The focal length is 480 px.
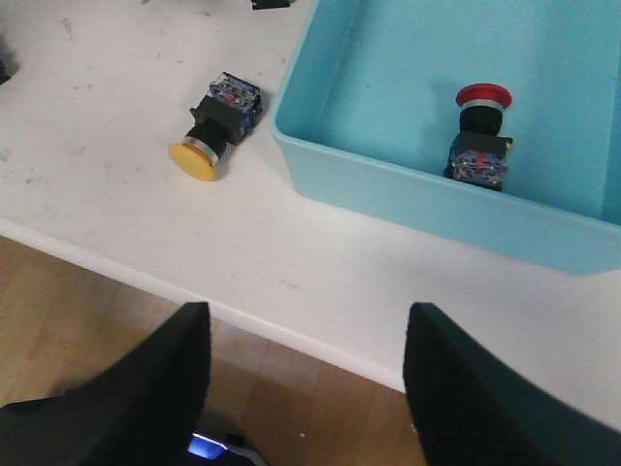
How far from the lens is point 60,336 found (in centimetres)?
103.4

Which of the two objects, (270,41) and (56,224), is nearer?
(56,224)

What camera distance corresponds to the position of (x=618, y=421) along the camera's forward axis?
1.012 ft

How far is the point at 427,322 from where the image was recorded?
10.3 centimetres

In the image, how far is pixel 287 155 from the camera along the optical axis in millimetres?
285

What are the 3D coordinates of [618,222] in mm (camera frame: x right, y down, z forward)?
(208, 1, 322)

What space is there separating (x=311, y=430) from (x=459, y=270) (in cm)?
77.1

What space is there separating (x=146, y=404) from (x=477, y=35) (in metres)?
0.409

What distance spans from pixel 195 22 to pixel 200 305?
363 millimetres

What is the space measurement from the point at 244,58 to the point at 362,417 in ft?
2.723

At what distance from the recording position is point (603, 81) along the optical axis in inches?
15.03

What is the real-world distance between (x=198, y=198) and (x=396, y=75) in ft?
0.613

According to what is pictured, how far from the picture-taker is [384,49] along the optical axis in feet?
1.302

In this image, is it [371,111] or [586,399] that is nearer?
[586,399]

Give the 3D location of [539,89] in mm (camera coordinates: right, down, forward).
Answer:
(184, -104, 381)

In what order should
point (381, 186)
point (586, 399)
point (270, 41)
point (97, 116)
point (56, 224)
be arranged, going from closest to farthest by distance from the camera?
point (381, 186) < point (586, 399) < point (56, 224) < point (97, 116) < point (270, 41)

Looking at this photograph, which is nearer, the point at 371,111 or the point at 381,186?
the point at 381,186

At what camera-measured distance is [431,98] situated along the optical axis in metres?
0.381

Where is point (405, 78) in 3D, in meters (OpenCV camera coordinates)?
(0.079, -0.116, 0.388)

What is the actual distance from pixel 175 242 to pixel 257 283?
0.069 metres

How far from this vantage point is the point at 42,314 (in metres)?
1.046

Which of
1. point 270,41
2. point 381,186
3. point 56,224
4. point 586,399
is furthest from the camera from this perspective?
point 270,41

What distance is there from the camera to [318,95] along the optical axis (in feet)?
1.178
